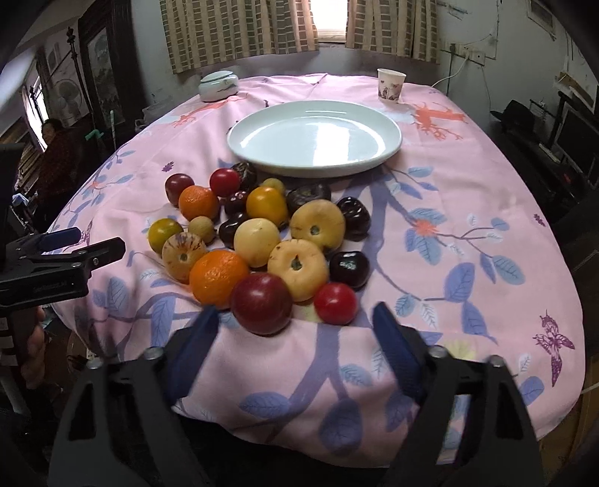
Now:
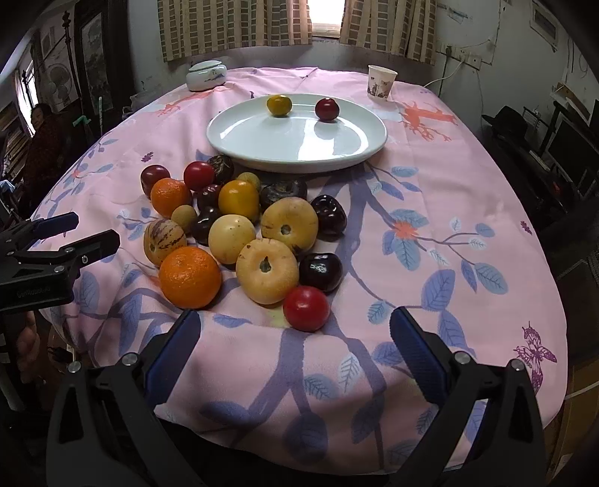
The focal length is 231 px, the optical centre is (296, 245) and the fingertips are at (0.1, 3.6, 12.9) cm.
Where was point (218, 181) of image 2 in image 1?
[244, 187]
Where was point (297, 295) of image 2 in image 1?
[327, 291]
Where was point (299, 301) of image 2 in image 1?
[329, 297]
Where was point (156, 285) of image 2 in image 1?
[185, 288]
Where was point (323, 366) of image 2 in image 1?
[357, 356]
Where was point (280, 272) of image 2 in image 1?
[311, 269]
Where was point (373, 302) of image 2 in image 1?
[400, 296]
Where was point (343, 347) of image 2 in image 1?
[374, 337]
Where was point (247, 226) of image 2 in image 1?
[270, 229]
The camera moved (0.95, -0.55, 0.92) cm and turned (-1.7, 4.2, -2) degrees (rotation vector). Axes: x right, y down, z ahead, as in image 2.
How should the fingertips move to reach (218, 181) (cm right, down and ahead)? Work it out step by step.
Match in image 1: (244, 187)
Lens distortion: too large to triangulate
Estimated depth ≈ 22.9 cm
Right of the camera ≈ -8.3 cm
Down from the camera ≈ -6.8 cm
Offset = (right, down, depth) - fingertips = (-8.3, -6.8, 22.9) - (0.1, 3.6, 12.9) = (-8.4, -10.4, 10.0) cm
Between the fingers? no
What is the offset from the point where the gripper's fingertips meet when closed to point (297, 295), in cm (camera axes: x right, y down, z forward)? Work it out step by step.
Match in image 1: (327, 291)
Lens distortion: too large to triangulate
Estimated depth ≈ 14.2 cm
Right of the camera = (x - centre x) * depth / focal length = (297 - 296) * 14.2 / 231 = 0.1 cm
Down from the camera = (y - centre y) * depth / focal length = (295 - 245) * 14.2 / 231 = 3.1 cm
Offset = (right, down, depth) - fingertips = (0.1, 3.1, 14.2) - (0.1, 3.6, 12.9) = (0.0, -0.5, 1.3) cm
Between the fingers? maybe
